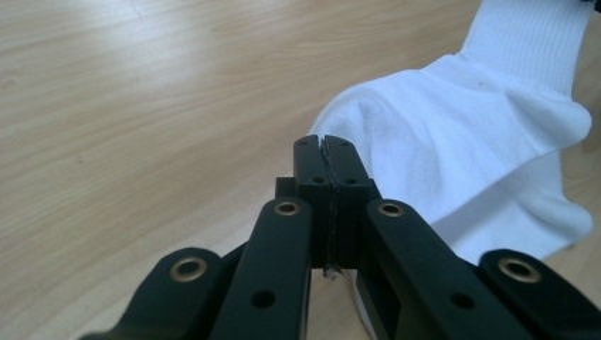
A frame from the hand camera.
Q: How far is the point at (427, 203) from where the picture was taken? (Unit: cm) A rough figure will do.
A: It's about 15 cm away.
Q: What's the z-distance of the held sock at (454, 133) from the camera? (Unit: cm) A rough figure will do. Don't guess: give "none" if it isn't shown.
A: It's about 17 cm away.
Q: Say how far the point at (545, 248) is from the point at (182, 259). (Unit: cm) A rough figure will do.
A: Roughly 24 cm.
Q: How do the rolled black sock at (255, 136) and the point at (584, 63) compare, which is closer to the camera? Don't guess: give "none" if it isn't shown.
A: none
